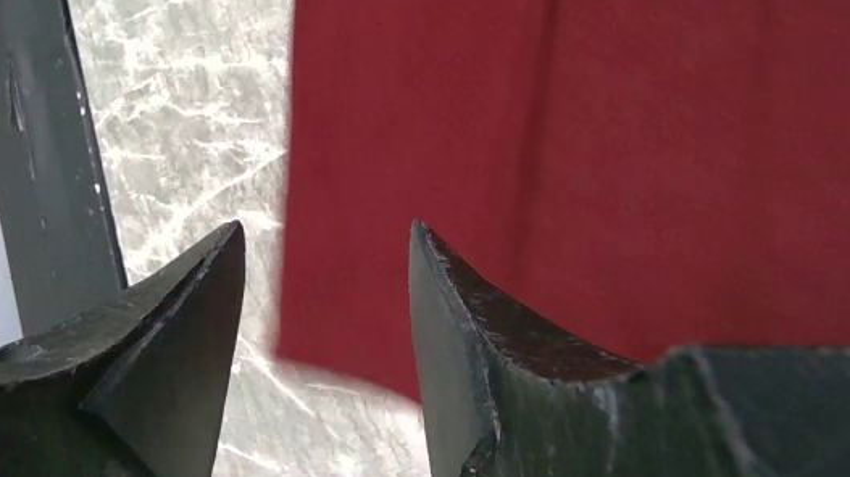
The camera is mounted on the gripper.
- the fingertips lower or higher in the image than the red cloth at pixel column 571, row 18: lower
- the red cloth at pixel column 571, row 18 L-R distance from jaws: right: 8.8cm
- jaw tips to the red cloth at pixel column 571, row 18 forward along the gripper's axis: 11.1cm
